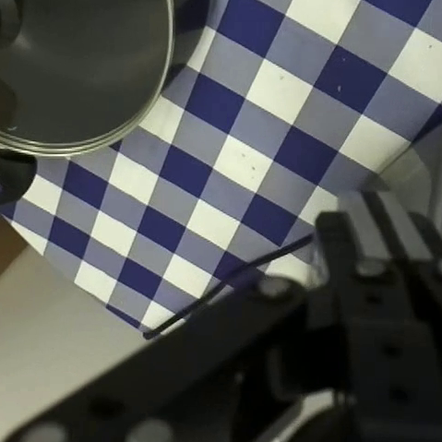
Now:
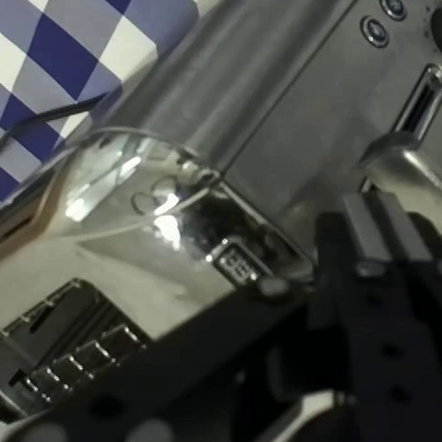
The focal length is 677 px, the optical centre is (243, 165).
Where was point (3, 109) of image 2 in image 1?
[217, 263]
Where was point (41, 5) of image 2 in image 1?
[254, 189]
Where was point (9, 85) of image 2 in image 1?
[225, 245]
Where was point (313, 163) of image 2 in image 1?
out of view
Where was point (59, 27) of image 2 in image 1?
[268, 200]
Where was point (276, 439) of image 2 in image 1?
on the gripper
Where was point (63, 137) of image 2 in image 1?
[266, 274]
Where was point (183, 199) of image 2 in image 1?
out of view
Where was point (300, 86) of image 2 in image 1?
out of view
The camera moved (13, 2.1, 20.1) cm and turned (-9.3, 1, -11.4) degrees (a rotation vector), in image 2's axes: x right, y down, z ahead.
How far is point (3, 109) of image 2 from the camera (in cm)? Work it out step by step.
In image 1: (217, 263)
Lens distortion: small
With the camera's turn undone = (217, 263) rotated by (9.3, -1, 11.4) degrees = (198, 145)
Shift in x = 198 − 3 = 195 px
Pixels from centre = 198 − 243 = -45 px
Depth = (focal length × move right − pixels from centre × move ahead) ÷ shift = (677 × 13 − (-45) × 20.1) ÷ 195 = (8801 − (-904.5)) ÷ 195 = 9705.5 ÷ 195 = 49.8 cm
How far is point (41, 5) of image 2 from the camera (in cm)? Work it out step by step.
In image 1: (254, 189)
Lens distortion: small
With the camera's turn undone = (254, 189) rotated by (9.3, -1, 11.4) degrees = (248, 80)
Shift in x = 248 − 41 = 207 px
Pixels from centre = 248 − 243 = 5 px
Depth = (focal length × move right − pixels from centre × move ahead) ÷ shift = (677 × 13 − 5 × 20.1) ÷ 207 = (8801 − 100.5) ÷ 207 = 8700.5 ÷ 207 = 42.0 cm
